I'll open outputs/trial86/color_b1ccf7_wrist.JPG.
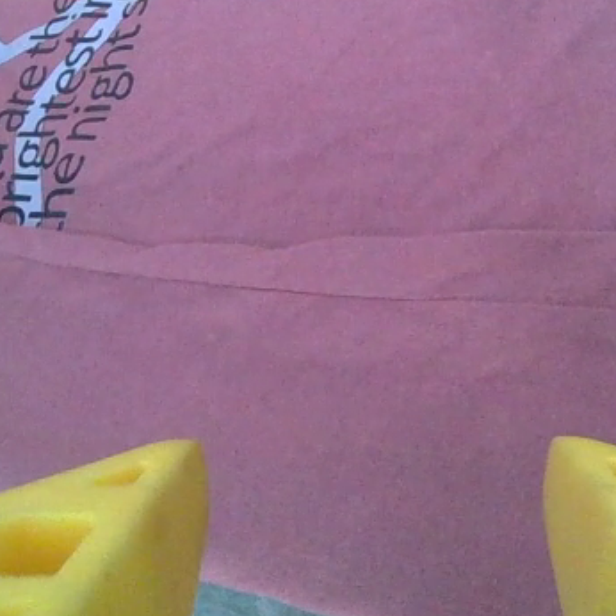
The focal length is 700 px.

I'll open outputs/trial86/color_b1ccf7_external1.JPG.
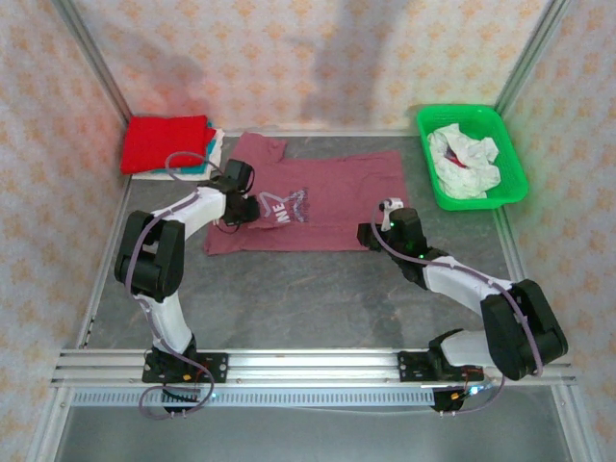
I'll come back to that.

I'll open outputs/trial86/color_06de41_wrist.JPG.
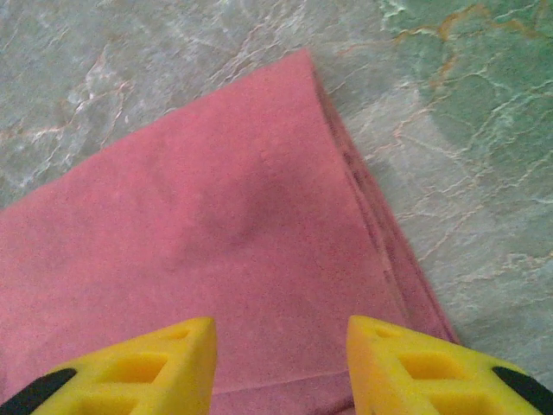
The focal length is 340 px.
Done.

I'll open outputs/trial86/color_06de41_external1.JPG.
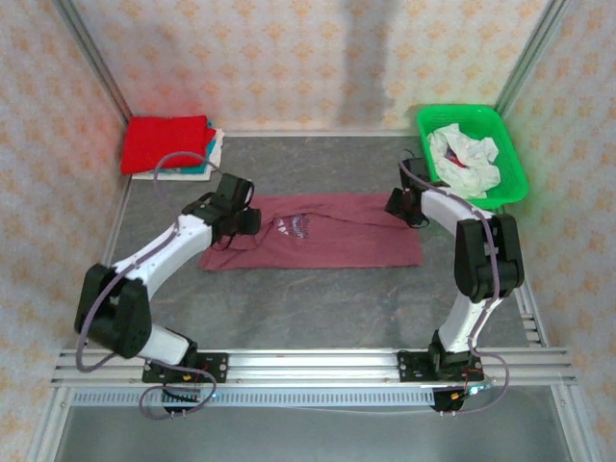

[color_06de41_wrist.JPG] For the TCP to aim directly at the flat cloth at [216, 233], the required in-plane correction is 24 millimetres left and 9 millimetres up.
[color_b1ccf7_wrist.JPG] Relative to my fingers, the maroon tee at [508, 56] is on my right.
